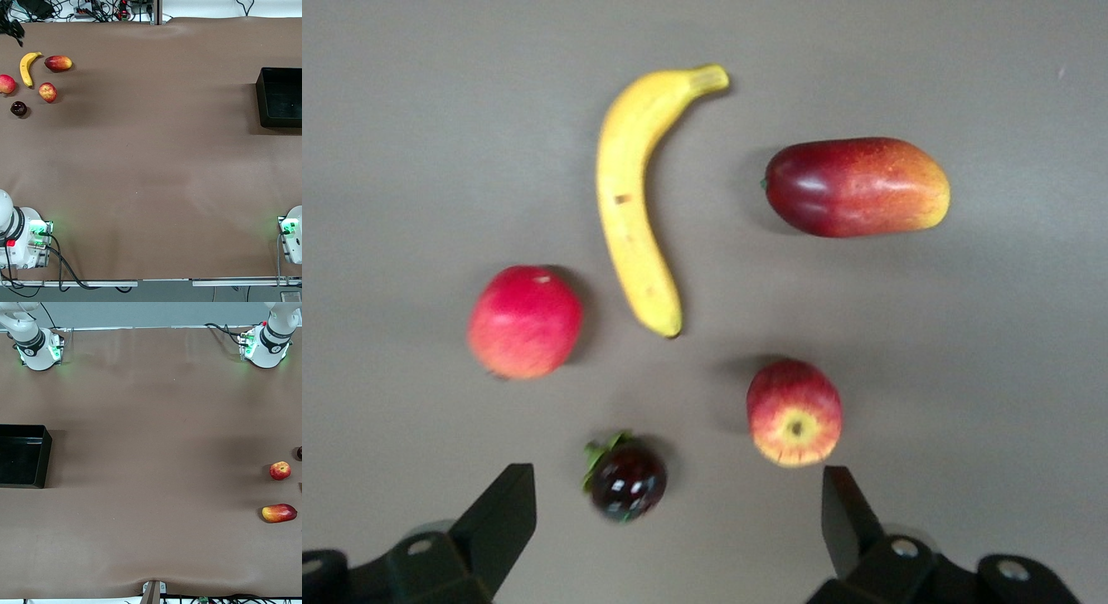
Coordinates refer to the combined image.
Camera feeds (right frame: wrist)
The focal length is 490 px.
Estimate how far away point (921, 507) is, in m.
0.405
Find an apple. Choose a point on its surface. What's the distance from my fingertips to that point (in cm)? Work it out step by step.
Where the fingertips would meet: pixel (677, 491), depth ≈ 16.4 cm
Apple: pixel (794, 412), depth ≈ 32.8 cm
Forward = object depth - fingertip depth = 32.8 - 16.4 = 16.4 cm
Right of the fingertips ≈ 6.8 cm
Down from the fingertips ≈ 0.8 cm
Total distance = √(forward² + right² + down²) = √(16.4² + 6.8² + 0.8²) = 17.8 cm
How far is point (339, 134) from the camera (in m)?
0.365
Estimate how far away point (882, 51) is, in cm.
33.5
